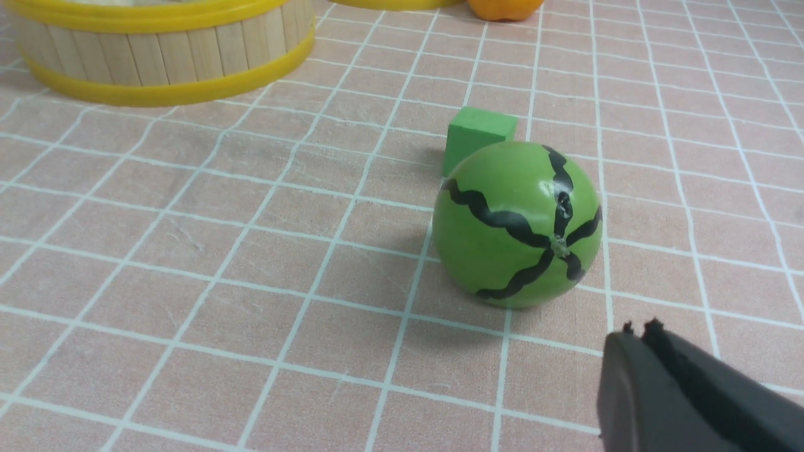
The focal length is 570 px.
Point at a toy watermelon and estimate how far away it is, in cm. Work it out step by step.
Location: (517, 214)
Edge pixels: (446, 179), (588, 268)
Size in the image = √((588 − 446)² + (268 − 179)²) = 168 px
Physical size ≈ 7.2 cm
Distance from the camera = focal length × physical size / size in the image = 570 × 7.2 / 168 = 24.4 cm
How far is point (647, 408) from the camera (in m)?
0.088
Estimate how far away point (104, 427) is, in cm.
23.1
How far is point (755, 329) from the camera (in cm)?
27.3
